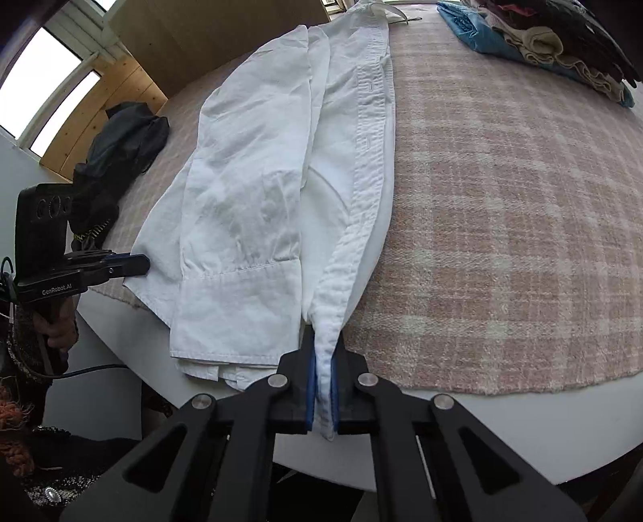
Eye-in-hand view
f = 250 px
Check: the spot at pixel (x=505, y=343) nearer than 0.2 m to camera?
yes
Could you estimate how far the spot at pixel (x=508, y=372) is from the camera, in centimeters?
8.2 cm
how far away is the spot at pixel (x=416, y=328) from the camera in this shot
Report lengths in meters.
0.106 m
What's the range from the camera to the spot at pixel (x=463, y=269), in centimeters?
10.5 cm
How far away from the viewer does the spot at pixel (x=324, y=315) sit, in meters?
0.103 m
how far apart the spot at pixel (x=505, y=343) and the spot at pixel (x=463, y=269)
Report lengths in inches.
1.7 in
